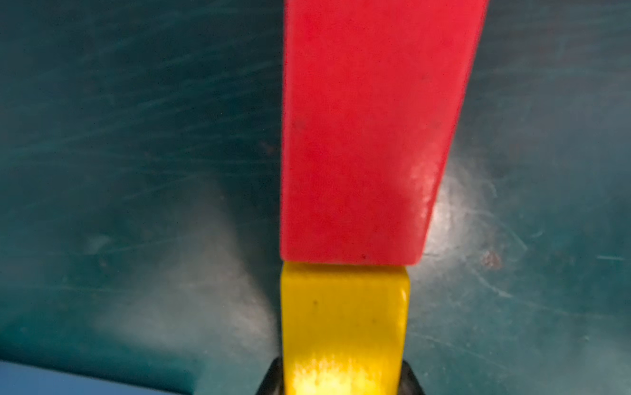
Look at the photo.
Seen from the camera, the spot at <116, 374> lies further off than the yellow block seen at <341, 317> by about 27 mm.
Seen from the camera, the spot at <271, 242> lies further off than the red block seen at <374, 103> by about 26 mm.
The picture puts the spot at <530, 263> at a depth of 88 mm.
